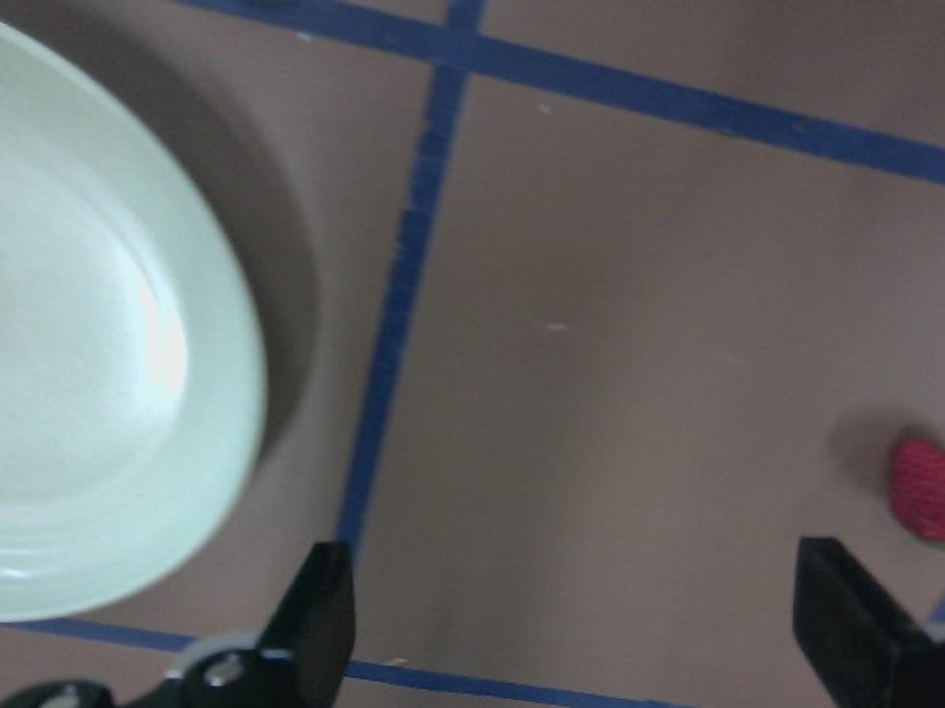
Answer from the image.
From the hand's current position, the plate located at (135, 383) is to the left.
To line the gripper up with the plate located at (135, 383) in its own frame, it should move 13.4 cm left and 2.1 cm up.
